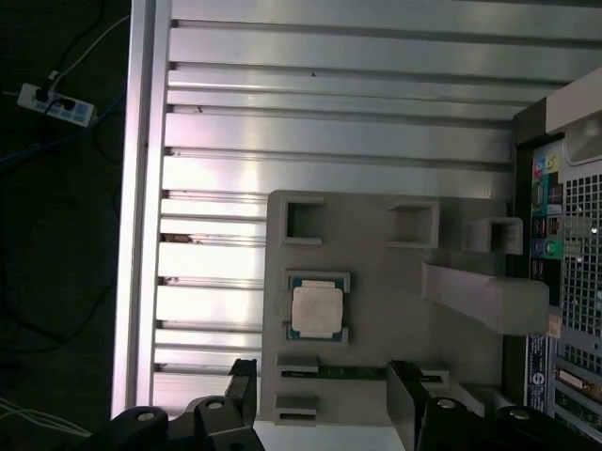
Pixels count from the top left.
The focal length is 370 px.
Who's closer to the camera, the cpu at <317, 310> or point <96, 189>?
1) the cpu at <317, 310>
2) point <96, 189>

1

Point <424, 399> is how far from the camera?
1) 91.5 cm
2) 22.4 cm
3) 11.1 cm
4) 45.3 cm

3

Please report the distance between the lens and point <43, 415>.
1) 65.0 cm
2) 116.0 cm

2

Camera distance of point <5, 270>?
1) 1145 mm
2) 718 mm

1

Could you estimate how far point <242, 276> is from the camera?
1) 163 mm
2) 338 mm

2

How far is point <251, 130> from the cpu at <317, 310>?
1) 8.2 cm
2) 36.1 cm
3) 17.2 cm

3

